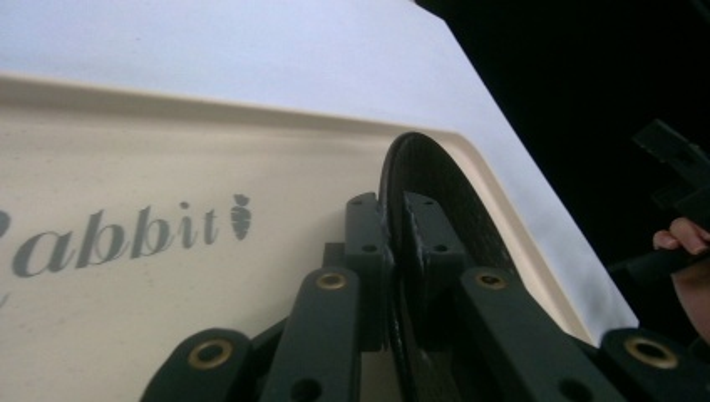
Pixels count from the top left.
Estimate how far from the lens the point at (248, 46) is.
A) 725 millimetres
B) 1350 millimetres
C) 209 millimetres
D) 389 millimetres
C
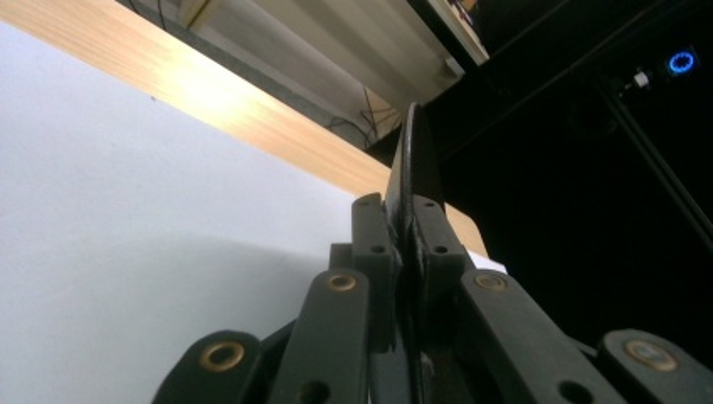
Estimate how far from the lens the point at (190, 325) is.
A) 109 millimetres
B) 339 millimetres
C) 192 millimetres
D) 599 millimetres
C
